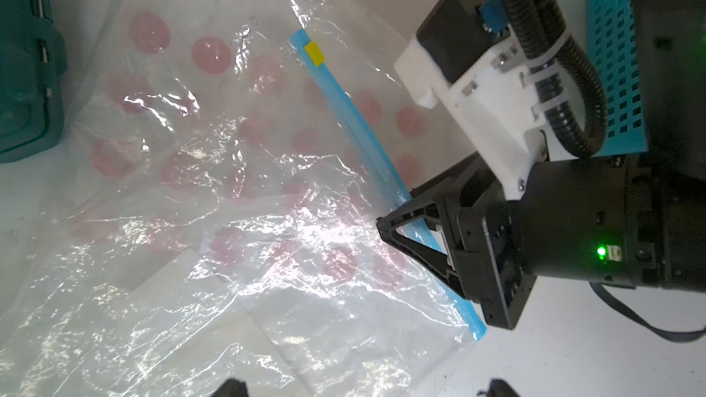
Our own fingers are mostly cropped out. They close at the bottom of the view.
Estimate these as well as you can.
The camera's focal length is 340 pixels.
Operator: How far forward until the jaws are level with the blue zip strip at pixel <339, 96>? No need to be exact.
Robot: Close to 21 cm.
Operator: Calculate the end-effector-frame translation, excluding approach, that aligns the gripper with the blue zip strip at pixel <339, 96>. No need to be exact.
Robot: 2 cm left and 4 cm up, roughly.
